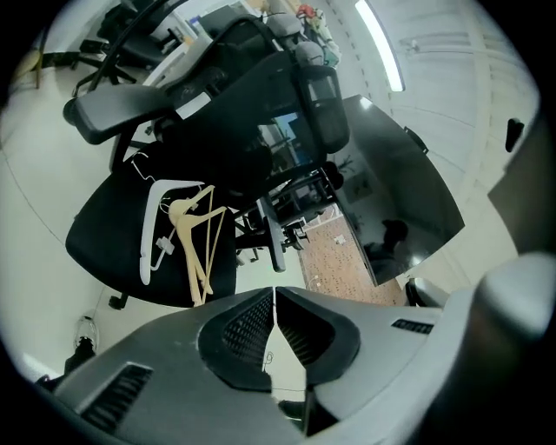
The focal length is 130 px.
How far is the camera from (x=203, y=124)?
1.135 feet

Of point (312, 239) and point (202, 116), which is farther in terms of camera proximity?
point (312, 239)

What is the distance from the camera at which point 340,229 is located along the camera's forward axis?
14.333 ft

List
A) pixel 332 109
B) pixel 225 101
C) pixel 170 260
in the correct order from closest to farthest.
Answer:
pixel 170 260, pixel 225 101, pixel 332 109

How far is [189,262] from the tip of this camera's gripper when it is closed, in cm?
30.6

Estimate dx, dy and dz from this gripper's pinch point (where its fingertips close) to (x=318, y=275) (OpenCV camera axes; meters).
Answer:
(1.290, 1.691, 3.688)

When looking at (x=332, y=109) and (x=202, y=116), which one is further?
(x=332, y=109)

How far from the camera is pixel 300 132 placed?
1.597ft

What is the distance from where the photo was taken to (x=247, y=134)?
0.425m

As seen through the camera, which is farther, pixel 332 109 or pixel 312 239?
pixel 312 239

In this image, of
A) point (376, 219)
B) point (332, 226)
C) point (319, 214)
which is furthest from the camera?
point (332, 226)

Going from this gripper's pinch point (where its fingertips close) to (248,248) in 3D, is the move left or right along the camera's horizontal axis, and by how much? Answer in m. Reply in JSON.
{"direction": "left", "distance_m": 0.133}

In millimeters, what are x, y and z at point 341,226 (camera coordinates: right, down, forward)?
(2340, 259, 4419)

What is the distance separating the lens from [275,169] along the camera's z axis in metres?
0.570

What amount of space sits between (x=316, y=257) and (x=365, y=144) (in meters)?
3.975

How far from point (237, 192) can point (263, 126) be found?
31.2 cm

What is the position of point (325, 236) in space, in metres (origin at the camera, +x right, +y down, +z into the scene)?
(1.718, 0.624, 4.447)

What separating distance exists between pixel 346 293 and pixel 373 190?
3.743 meters

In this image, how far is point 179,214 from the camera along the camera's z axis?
331 millimetres

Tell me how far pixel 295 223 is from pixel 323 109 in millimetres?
1754

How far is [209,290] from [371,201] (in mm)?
791

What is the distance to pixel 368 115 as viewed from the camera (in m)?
0.682

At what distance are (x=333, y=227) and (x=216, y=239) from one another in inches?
183.72

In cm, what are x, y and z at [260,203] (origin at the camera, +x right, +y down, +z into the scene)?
(-9.0, -8.4, 70.8)

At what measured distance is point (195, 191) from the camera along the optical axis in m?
0.454

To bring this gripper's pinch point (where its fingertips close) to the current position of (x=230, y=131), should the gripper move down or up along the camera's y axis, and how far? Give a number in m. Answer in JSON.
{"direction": "up", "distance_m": 0.362}

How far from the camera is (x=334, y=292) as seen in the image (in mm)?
3325
